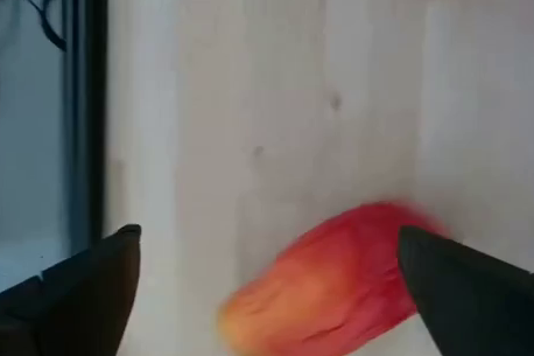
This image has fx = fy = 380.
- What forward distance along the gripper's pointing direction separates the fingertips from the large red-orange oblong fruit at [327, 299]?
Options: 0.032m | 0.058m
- 0.032m
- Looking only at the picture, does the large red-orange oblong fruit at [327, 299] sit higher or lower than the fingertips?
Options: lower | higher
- lower
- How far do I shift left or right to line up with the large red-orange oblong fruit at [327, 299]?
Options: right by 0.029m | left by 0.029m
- right by 0.029m
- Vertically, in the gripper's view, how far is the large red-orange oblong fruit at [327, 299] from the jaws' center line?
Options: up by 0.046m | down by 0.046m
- down by 0.046m
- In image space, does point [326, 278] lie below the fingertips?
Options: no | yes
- yes
